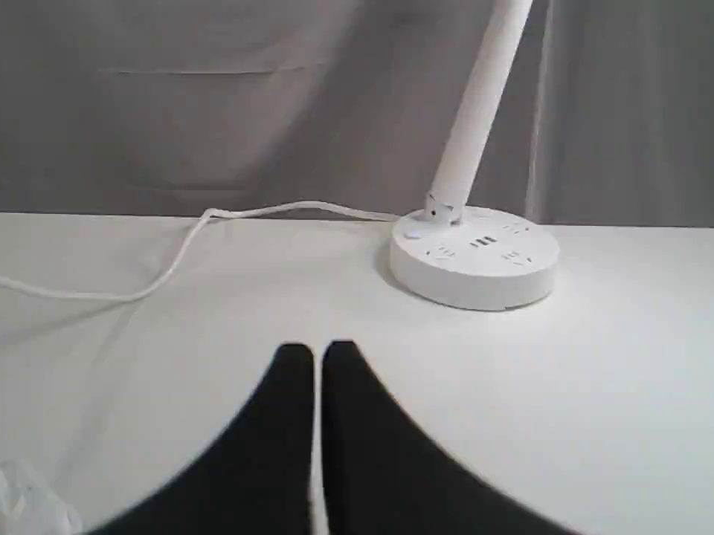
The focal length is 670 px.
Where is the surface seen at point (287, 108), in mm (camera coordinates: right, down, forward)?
(-149, -342, 1420)

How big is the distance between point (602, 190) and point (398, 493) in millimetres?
1418

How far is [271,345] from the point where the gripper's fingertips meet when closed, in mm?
382

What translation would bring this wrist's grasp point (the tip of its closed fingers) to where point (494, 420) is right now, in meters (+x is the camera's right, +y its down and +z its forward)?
(0.094, 0.075, 0.320)

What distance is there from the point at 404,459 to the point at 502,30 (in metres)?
0.491

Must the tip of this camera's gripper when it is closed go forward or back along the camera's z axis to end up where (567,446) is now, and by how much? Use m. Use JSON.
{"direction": "forward", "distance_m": 0.303}

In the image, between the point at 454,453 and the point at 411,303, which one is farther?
the point at 411,303

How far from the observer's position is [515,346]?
51.8cm

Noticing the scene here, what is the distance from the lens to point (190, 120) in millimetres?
1428

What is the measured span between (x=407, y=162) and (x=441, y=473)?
1.403 metres

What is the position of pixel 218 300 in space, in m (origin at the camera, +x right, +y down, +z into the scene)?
(-0.115, 0.027, 0.550)

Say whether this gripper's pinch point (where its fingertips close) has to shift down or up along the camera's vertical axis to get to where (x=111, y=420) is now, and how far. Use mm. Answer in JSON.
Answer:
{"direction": "down", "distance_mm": 73}

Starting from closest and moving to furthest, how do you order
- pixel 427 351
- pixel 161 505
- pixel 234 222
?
1. pixel 161 505
2. pixel 427 351
3. pixel 234 222

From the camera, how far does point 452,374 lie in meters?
0.484

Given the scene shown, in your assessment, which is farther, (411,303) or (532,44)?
(532,44)

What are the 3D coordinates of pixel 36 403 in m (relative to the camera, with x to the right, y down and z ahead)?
(-0.206, 0.088, 0.427)

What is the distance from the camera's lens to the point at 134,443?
1.317 feet

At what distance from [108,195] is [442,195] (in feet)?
3.590

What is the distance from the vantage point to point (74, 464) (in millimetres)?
385

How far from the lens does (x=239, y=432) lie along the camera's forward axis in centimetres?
8.5

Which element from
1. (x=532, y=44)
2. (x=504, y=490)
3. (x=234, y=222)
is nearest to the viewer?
(x=504, y=490)

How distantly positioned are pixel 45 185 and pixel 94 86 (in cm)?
26.0

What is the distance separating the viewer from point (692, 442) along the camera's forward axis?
1.428ft

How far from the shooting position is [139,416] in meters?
0.423

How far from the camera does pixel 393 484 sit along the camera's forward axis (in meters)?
0.073

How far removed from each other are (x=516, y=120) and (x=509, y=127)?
0.018 metres

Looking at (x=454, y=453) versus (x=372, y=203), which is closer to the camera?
(x=454, y=453)
